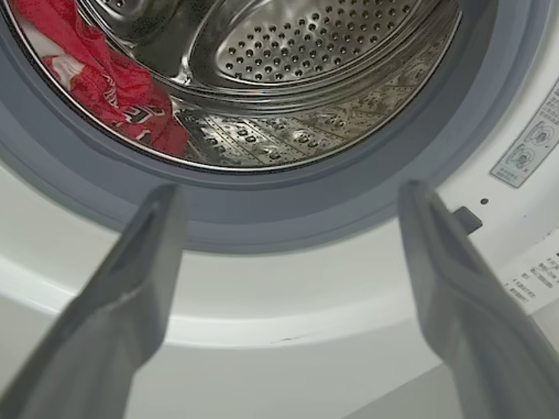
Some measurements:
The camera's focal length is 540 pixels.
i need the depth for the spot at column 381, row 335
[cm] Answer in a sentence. The spot at column 381, row 335 lies at roughly 40.7 cm from the camera.
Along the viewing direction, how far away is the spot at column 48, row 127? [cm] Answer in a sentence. The estimated depth of the spot at column 48, row 127 from the camera is 35.8 cm.
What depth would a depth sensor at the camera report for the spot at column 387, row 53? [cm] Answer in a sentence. From the lens, the spot at column 387, row 53 is about 70.0 cm away.
